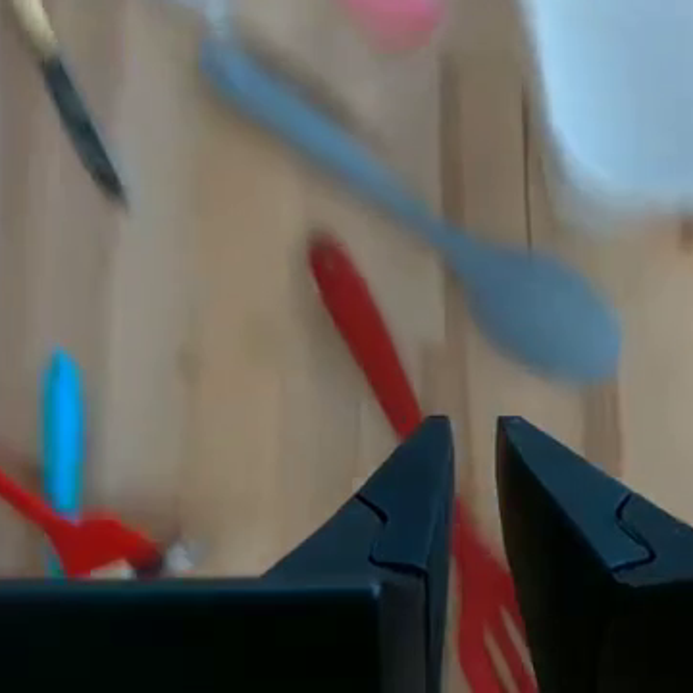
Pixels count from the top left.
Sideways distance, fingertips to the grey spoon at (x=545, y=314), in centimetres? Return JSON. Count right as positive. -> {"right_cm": 4.9}
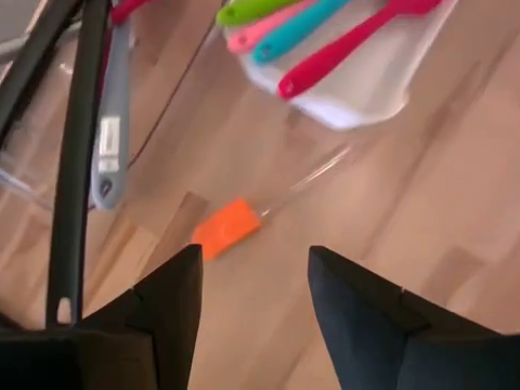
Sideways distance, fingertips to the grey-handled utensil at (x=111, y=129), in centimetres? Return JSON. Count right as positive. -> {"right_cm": -8.3}
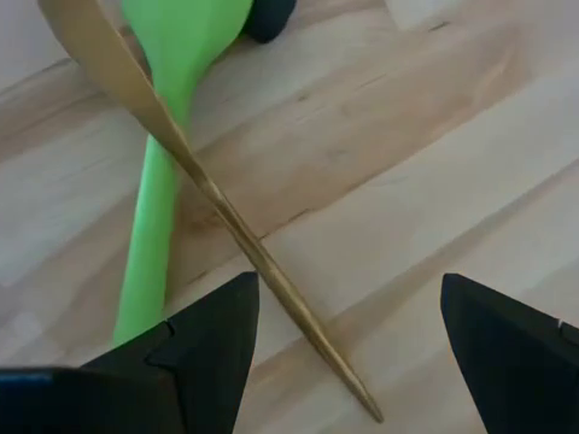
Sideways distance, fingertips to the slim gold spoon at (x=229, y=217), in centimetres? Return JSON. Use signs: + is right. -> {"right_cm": -4.2}
